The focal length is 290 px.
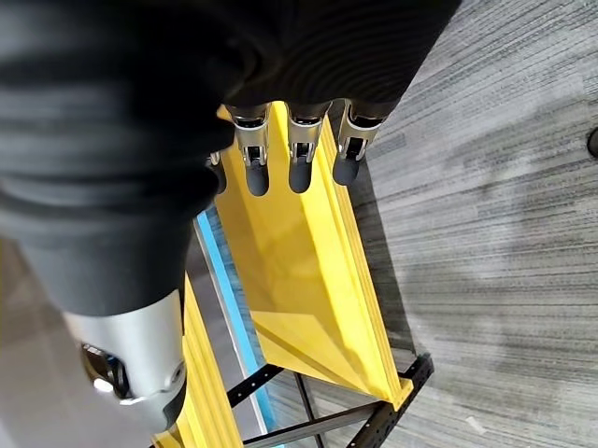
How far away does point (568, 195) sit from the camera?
0.445 metres

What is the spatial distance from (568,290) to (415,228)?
0.265m

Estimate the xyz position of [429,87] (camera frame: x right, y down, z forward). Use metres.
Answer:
(0.264, -0.275, 0.533)

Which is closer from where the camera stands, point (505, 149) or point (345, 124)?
point (345, 124)

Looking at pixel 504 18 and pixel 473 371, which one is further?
pixel 473 371

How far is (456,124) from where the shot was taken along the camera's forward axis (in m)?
0.521

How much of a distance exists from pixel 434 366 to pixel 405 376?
4.23 inches

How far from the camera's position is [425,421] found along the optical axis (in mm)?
760

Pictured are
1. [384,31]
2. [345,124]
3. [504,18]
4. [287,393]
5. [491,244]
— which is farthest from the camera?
[287,393]

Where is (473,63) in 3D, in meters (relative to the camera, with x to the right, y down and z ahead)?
(0.311, -0.287, 0.479)

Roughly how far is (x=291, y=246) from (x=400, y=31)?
58.9cm

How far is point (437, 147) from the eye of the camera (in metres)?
0.553

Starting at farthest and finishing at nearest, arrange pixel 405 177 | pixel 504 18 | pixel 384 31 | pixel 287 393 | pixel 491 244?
1. pixel 287 393
2. pixel 405 177
3. pixel 491 244
4. pixel 504 18
5. pixel 384 31

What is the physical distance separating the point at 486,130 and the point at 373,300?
35.5 cm

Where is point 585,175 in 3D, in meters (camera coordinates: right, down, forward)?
(0.446, -0.093, 0.425)

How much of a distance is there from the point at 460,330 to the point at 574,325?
0.188 metres

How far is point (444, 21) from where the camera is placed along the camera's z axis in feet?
0.212

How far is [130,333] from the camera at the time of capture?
0.219ft

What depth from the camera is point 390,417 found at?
1.848 feet

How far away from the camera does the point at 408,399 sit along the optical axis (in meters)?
0.608

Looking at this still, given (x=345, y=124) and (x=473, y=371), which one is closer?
(x=345, y=124)

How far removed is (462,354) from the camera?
637mm

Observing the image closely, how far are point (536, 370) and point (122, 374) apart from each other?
28.75 inches
